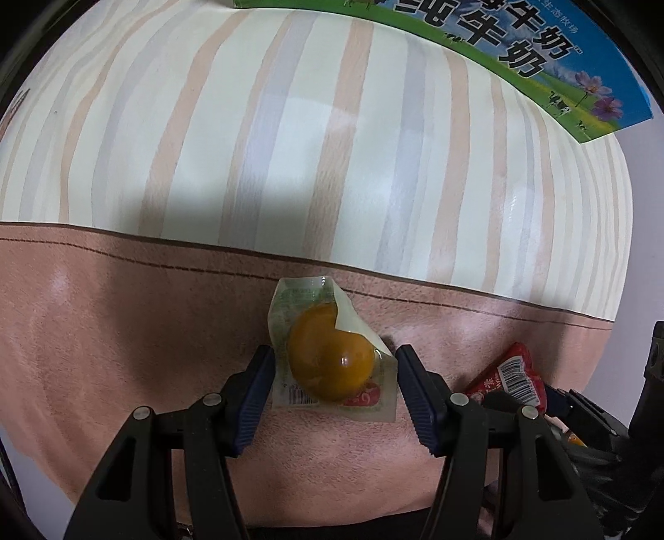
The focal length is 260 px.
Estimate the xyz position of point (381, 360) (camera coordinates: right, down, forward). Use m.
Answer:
(0.022, 0.034, 0.106)

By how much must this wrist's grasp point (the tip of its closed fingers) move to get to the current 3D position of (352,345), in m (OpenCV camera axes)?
(0.008, -0.010, -0.035)

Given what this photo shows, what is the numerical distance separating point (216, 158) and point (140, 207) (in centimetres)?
4.4

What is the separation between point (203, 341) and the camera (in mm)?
110

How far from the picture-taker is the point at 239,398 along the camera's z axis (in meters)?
0.073

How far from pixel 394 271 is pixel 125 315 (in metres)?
0.139

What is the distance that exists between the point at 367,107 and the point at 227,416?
13.2 cm

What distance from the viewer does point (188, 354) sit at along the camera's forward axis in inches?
4.31

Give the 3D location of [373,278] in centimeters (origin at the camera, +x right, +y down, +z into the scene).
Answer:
(2.0, -0.2, 11.8)

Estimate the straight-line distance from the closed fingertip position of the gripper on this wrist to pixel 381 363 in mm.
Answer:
33

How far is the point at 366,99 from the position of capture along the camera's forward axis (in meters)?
0.093

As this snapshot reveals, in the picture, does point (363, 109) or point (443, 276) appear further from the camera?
point (443, 276)

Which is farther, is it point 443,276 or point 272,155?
point 443,276

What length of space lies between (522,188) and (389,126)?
0.093m

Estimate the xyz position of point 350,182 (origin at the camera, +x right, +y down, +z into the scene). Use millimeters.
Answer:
(8, -43, 105)

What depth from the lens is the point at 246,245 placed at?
0.105 m

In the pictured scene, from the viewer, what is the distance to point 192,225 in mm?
98

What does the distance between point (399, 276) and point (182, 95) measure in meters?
0.136

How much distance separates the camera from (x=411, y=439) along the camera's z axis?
14.8cm

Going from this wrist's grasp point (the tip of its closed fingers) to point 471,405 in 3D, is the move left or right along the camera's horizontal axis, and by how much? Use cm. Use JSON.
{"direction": "right", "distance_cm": 4.4}

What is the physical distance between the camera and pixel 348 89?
9.0 cm

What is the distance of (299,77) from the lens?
8.5 centimetres

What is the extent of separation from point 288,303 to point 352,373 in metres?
0.040
